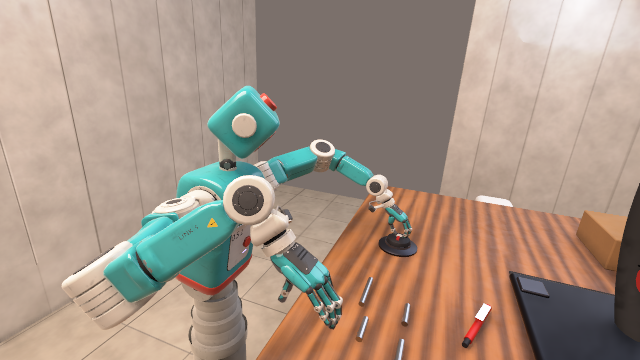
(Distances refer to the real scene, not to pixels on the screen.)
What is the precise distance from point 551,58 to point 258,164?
2.252 meters

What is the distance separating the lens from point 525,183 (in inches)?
92.10

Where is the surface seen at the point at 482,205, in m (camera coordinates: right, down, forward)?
(0.702, 0.110, 1.332)

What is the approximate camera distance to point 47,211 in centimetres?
151.4

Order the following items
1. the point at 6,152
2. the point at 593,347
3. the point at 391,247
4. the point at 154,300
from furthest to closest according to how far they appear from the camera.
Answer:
the point at 154,300, the point at 6,152, the point at 391,247, the point at 593,347

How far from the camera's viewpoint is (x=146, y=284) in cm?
34.5

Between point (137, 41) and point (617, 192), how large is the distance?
3.285 meters

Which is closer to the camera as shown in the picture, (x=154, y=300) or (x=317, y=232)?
(x=154, y=300)

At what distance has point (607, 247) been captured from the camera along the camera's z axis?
0.909 m

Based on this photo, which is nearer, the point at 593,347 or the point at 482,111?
the point at 593,347

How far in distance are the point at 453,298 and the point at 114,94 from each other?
1.931 m

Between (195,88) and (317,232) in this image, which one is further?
(317,232)

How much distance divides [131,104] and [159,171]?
0.475 meters

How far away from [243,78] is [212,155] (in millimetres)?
779

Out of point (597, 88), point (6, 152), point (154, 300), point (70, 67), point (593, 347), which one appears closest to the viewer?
point (593, 347)

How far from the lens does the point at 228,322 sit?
0.823 meters

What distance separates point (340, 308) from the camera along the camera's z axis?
384 millimetres

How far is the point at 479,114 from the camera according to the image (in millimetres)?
2319

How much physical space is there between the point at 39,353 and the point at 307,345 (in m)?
1.526

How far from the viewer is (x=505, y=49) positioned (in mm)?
2146

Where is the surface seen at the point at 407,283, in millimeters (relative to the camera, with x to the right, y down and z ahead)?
(228, 269, 802)

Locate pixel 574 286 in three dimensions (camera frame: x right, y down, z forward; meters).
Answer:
(0.672, 0.281, 0.814)

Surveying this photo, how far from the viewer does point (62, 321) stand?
1557 millimetres
